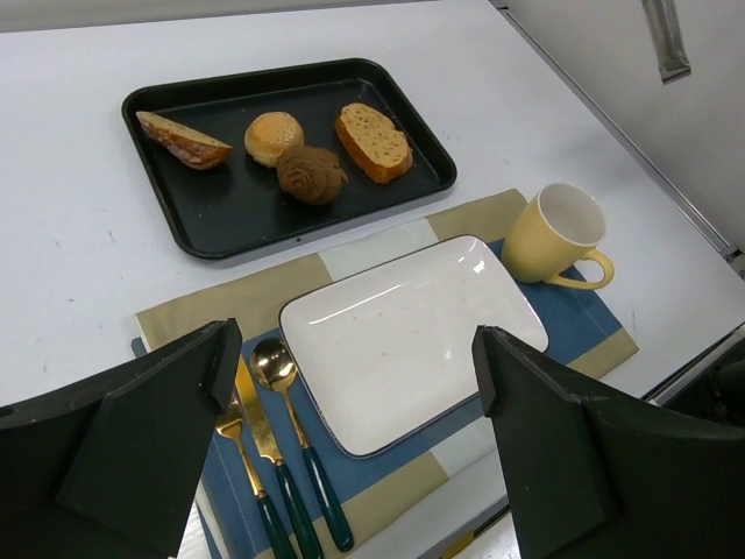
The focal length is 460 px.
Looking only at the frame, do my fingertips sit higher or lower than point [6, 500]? higher
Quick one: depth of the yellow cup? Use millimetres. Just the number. 471
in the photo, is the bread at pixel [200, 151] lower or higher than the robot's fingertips higher
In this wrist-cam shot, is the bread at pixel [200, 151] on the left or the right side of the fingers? left
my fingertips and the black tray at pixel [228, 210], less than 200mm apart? no
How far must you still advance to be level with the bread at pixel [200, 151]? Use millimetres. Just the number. 319
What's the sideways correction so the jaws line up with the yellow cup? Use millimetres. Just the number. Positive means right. 179
